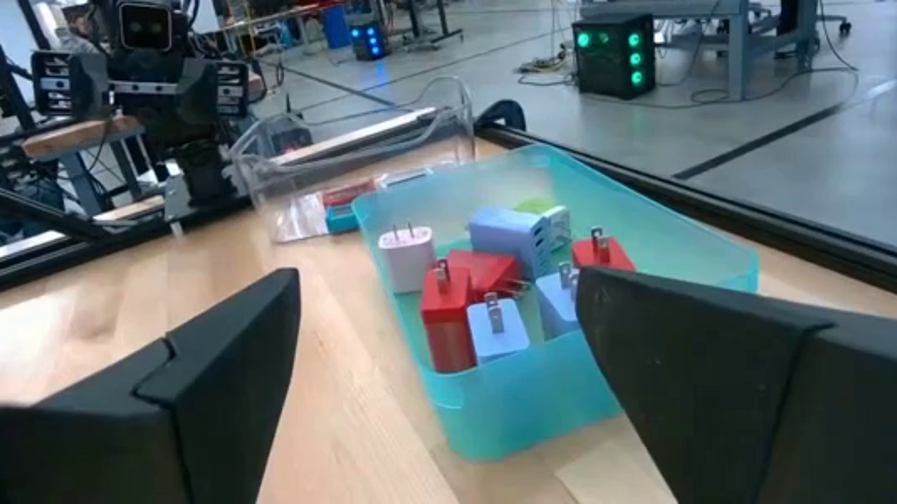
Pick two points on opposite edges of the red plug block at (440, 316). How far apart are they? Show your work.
Physical size: about 2.6 cm
Edges: (422, 317), (466, 316)
Size in the image = sqrt((466 - 422)^2 + (317 - 316)^2) = 44 px
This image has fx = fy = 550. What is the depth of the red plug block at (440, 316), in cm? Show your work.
Distance from the camera = focal length * physical size / size in the image = 550 * 2.6 / 44 = 32.5 cm
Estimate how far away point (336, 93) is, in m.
4.573
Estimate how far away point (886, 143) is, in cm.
224.9
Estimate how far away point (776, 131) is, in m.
2.566
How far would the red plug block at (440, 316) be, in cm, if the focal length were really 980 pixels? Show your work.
Distance from the camera = focal length * physical size / size in the image = 980 * 2.6 / 44 = 57.9 cm
